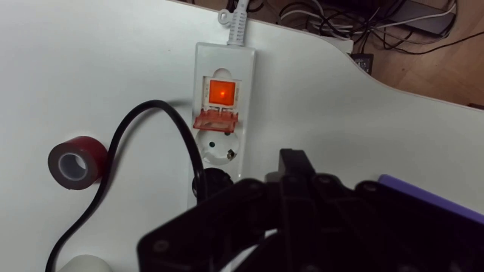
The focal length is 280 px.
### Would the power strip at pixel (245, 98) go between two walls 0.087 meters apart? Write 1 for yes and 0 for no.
1

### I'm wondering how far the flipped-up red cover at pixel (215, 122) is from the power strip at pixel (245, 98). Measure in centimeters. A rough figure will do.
They're about 3 centimeters apart.

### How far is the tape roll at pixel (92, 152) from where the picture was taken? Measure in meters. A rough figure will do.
About 0.28 meters.

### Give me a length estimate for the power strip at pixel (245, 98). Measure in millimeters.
About 106 millimeters.

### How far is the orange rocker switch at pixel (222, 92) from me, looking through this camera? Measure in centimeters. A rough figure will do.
23 centimeters or so.

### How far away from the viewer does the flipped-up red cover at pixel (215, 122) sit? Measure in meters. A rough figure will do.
It's 0.22 meters away.

